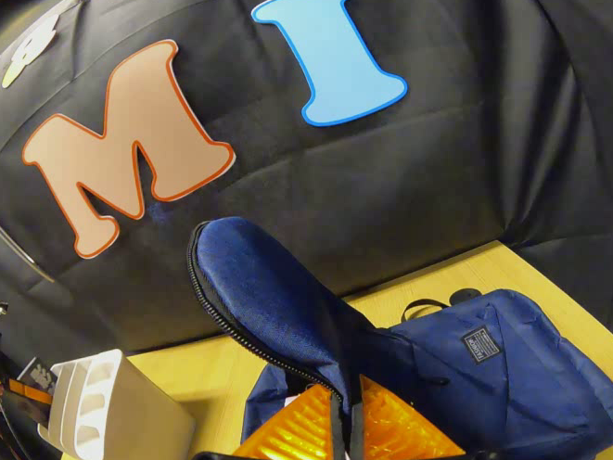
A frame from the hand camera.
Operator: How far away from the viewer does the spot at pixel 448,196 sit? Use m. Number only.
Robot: 0.481
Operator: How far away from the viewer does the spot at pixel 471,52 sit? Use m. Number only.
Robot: 0.368
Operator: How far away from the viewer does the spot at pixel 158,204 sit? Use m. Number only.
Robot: 0.445
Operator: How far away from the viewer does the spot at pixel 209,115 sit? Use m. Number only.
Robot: 0.404
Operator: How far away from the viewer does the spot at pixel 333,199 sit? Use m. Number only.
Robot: 0.475
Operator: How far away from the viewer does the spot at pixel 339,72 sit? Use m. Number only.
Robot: 0.393
